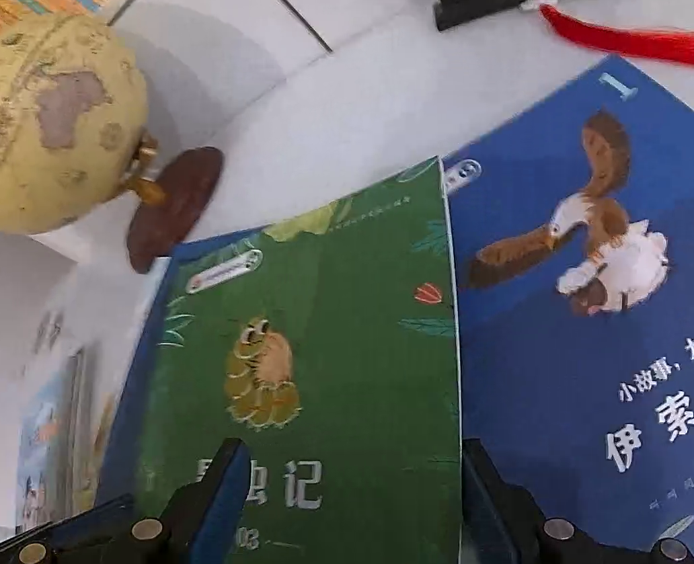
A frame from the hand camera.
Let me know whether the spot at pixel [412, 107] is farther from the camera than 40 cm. No
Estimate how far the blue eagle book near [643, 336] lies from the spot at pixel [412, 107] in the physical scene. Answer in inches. 7.3
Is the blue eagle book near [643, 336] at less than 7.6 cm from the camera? No
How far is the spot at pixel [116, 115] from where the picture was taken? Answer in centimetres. 25.0
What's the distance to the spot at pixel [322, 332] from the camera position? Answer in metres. 0.153
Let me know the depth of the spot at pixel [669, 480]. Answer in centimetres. 8.2
